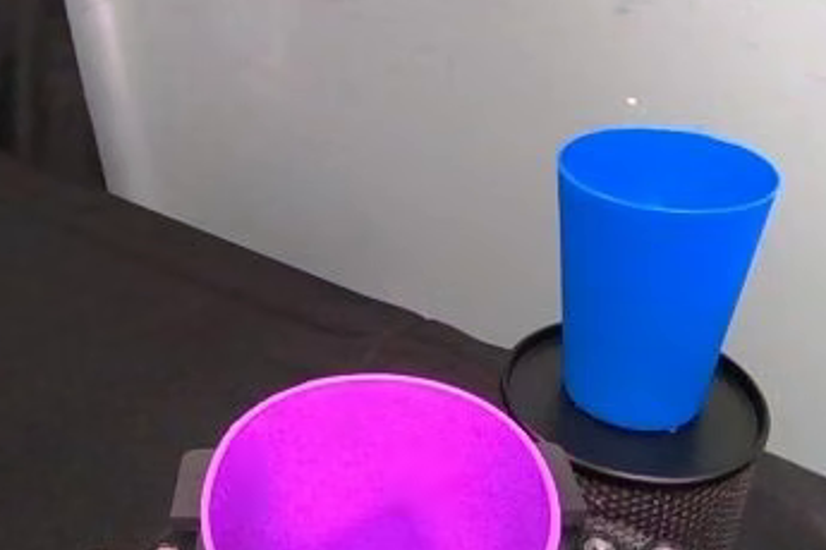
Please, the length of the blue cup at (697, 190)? approximately 95 millimetres
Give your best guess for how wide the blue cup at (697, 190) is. approximately 51 millimetres
